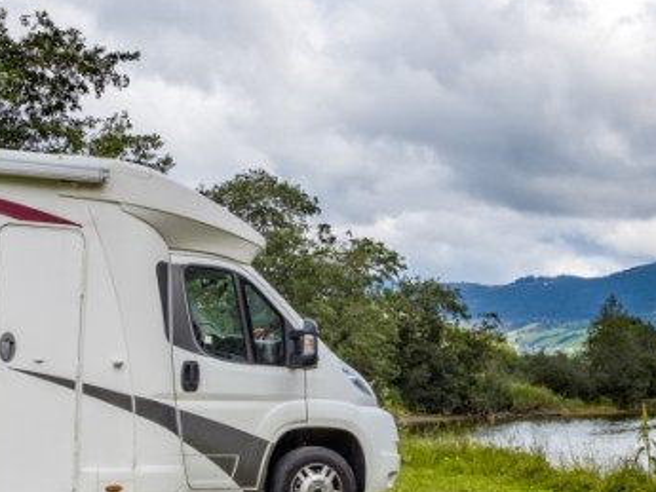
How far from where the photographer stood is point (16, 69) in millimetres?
30618

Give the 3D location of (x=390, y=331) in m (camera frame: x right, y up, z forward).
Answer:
(3.16, -4.20, 65.61)

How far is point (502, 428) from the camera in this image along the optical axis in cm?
7226

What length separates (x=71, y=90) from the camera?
106 feet

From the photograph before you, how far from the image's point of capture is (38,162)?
13.1 metres

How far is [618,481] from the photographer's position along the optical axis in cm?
1971

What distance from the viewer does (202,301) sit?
45.7 ft

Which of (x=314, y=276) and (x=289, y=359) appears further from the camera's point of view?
(x=314, y=276)

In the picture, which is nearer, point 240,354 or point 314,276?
point 240,354

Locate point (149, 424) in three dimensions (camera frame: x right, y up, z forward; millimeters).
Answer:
(-1724, -1752, 13464)

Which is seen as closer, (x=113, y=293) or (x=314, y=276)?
(x=113, y=293)

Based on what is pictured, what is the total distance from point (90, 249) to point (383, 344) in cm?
5042

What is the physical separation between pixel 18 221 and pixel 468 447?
16.1 meters

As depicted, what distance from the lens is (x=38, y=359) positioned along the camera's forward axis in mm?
13016

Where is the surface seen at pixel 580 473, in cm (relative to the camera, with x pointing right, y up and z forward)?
(403, -363, 2097)

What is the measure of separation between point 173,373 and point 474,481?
9.31m

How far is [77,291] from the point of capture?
43.5ft

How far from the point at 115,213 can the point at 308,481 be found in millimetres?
3495

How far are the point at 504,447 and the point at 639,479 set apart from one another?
8.58 m

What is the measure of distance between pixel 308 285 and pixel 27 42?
1141 inches

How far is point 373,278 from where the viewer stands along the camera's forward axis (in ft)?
212
